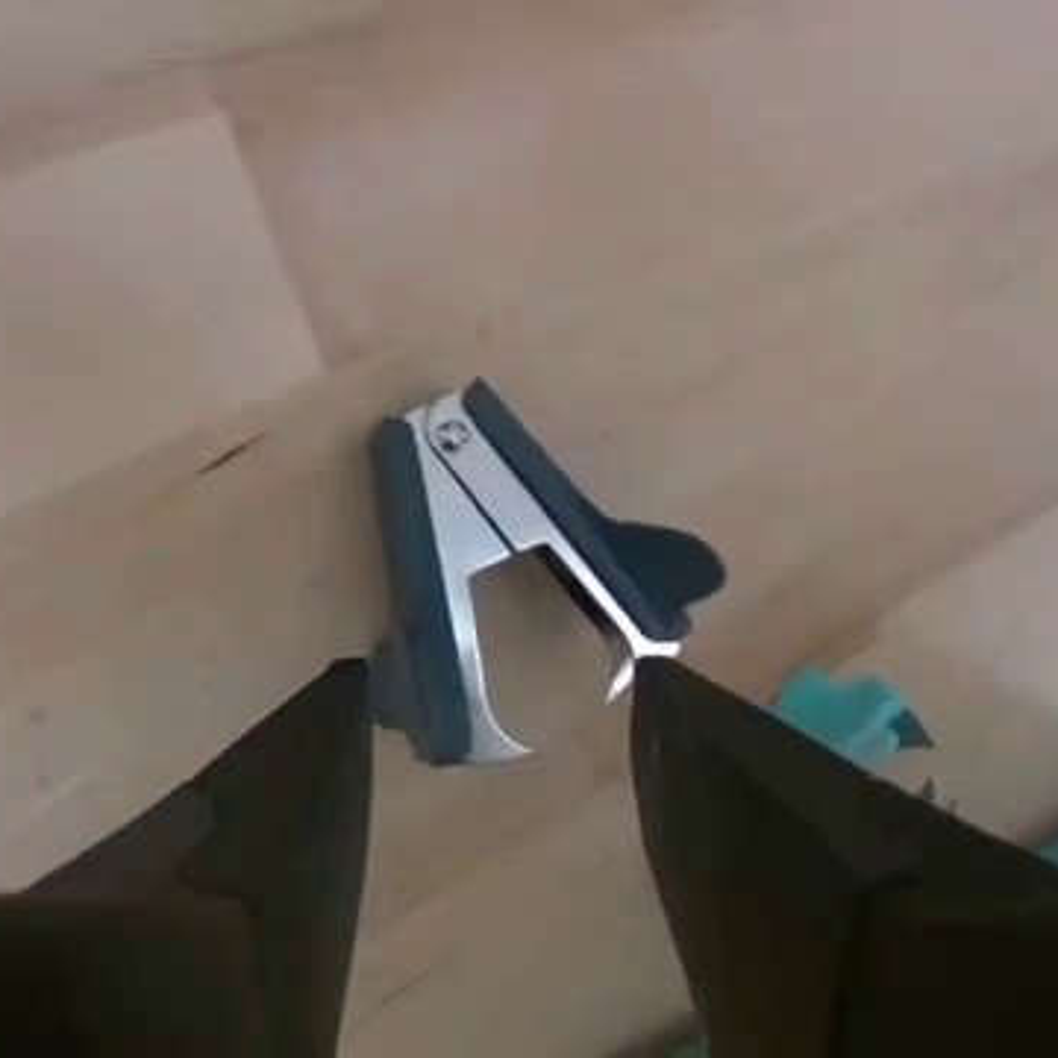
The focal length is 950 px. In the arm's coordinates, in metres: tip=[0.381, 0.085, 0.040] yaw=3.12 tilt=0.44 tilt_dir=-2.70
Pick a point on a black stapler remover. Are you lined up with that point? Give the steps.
Black stapler remover: pixel (483, 504)
Where the gripper would land: (408, 629)
Gap right in the image: about 0.013 m
Gap up in the image: about 0.017 m
Image right, in the arm's axes = (cos(yaw), sin(yaw)) = (cos(3.12), sin(3.12)) = (-1.000, 0.022)
Image up, in the arm's axes = (-sin(yaw), cos(yaw)) = (-0.022, -1.000)
Move = gap right * image right + gap up * image up = 0.013 * (-1.000, 0.022) + 0.017 * (-0.022, -1.000) = (-0.013, -0.017) m
Target = tip + move = (0.381, 0.085) + (-0.013, -0.017) = (0.368, 0.068) m
Length of the move = sqrt((-0.013)^2 + (-0.017)^2) = 0.021 m
Lined up (within 0.02 m)? 0.021 >= 0.02, so no
